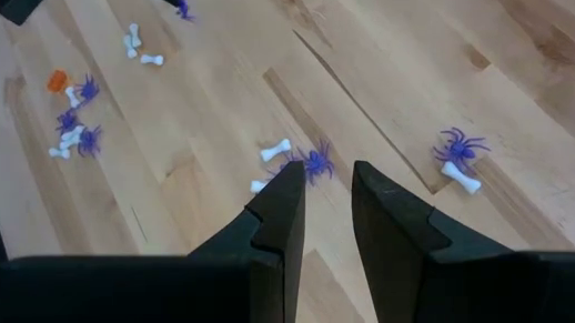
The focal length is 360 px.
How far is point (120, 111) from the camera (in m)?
0.345
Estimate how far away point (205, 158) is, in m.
0.302
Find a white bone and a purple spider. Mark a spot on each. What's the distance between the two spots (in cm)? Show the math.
White bone: at (470, 183), depth ≈ 23.0 cm
Purple spider: at (456, 152), depth ≈ 23.8 cm
Offset in the image plane ≈ 2.0 cm
Depth offset = 23.8 − 23.0 = 0.8 cm
Straight-line distance = √(offset in the image plane² + depth offset²) = √(2.0² + 0.8²) = 2.2 cm
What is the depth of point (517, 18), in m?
0.241
